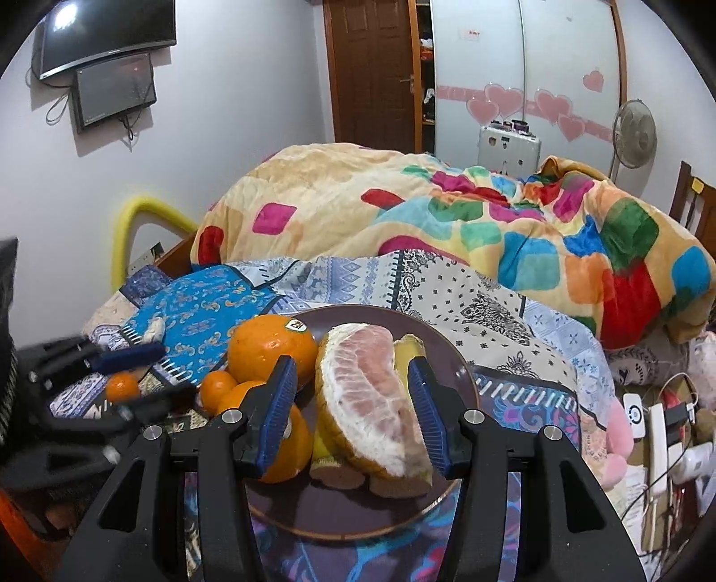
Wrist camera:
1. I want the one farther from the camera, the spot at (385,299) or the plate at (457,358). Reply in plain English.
The more distant is the spot at (385,299).
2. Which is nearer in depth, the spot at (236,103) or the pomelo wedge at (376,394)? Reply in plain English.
Should be the pomelo wedge at (376,394).
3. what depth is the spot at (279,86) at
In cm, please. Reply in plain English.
I'd estimate 160.8 centimeters.
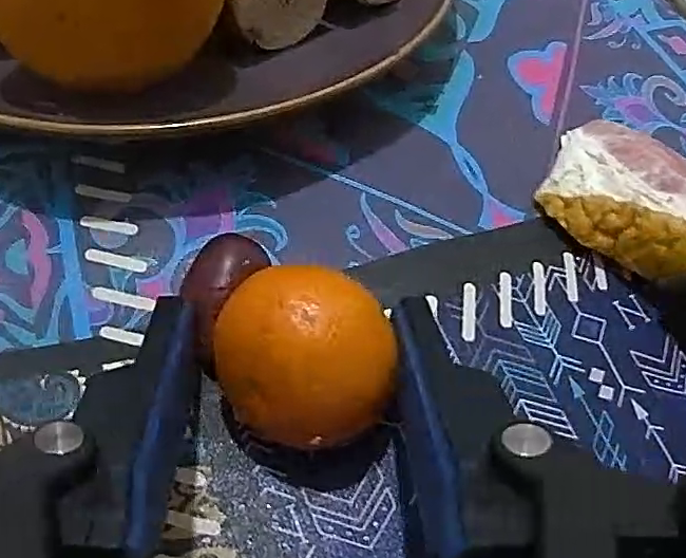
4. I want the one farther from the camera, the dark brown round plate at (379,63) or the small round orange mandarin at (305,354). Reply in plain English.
The more distant is the dark brown round plate.
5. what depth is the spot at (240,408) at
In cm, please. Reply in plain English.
I'd estimate 11.0 centimeters.
